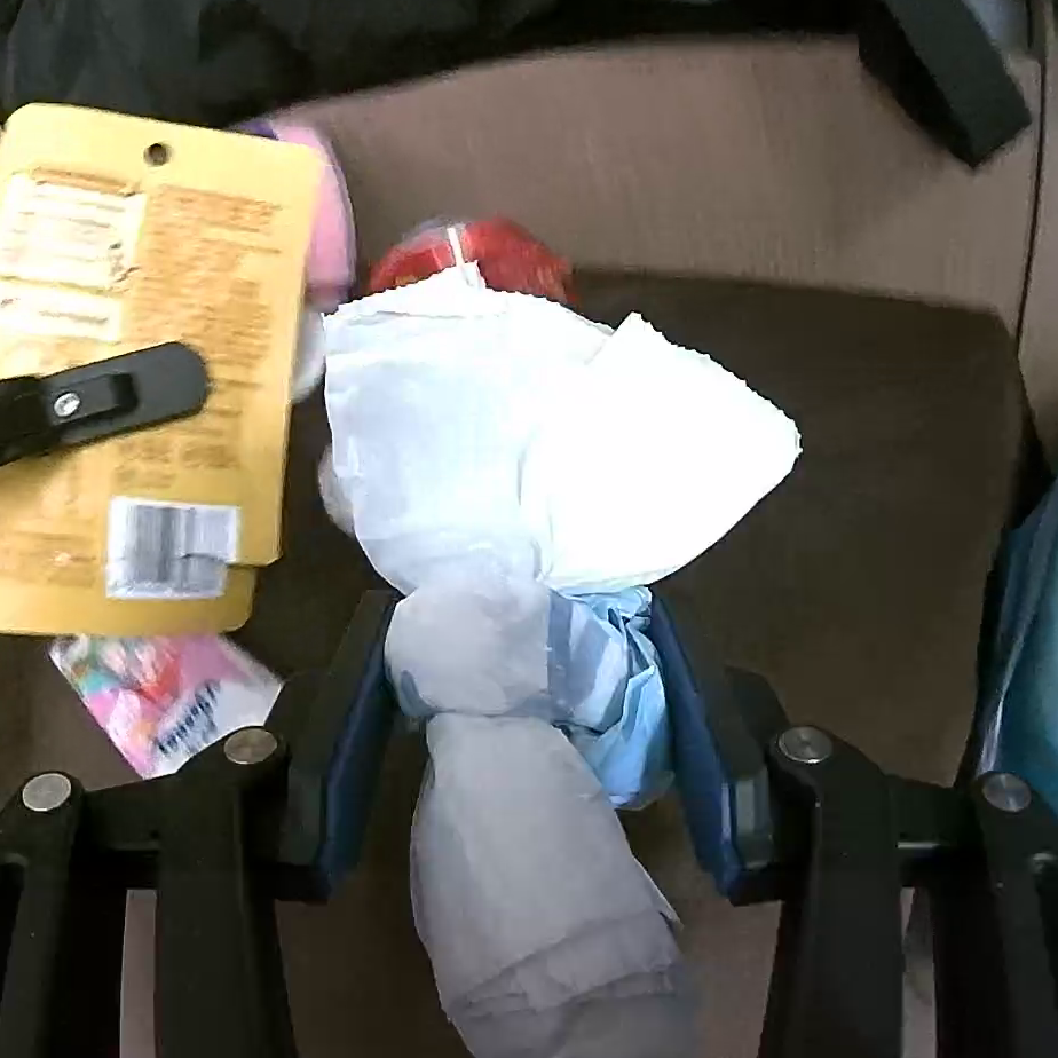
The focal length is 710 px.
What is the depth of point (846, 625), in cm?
16.9
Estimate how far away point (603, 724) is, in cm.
9.1
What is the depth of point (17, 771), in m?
0.208
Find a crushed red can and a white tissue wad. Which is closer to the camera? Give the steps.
Crushed red can: pixel (519, 265), depth ≈ 27.9 cm
White tissue wad: pixel (538, 916), depth ≈ 5.9 cm
Compare the depths: 5.9 < 27.9
Closer: white tissue wad
